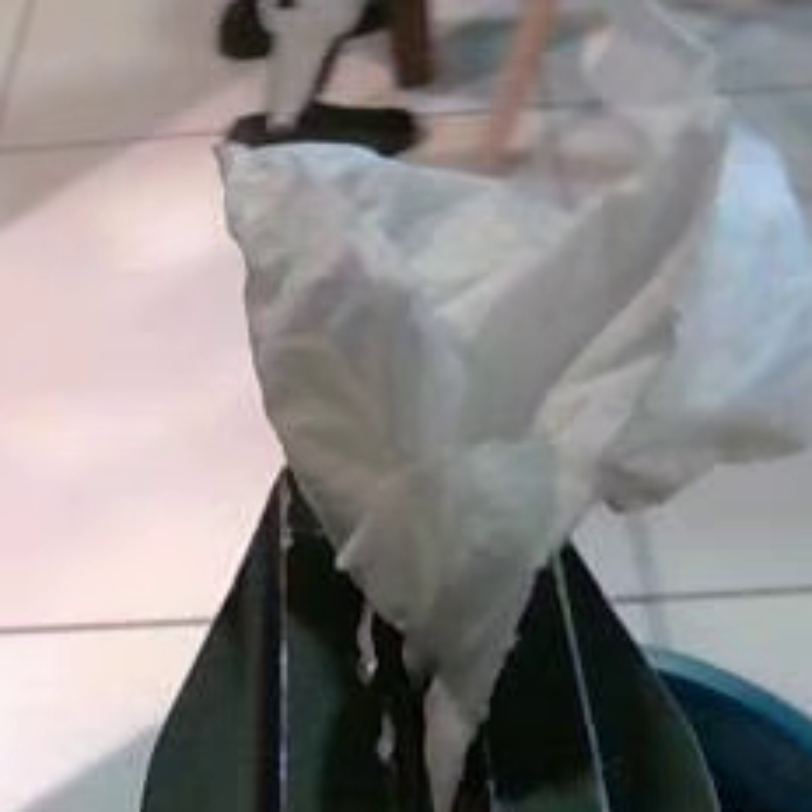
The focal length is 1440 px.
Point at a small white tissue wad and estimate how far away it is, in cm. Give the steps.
Location: (488, 358)
Endpoints: (309, 500), (799, 215)
Size in pixels = √((799 − 309)² + (500 − 215)²) = 567 px
True size ≈ 3.2 cm
Depth = focal length × true size ÷ size in pixels = 1440 × 3.2 ÷ 567 = 8.1 cm
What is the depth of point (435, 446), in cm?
7.6
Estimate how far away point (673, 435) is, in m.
0.078
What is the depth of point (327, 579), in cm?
8.0
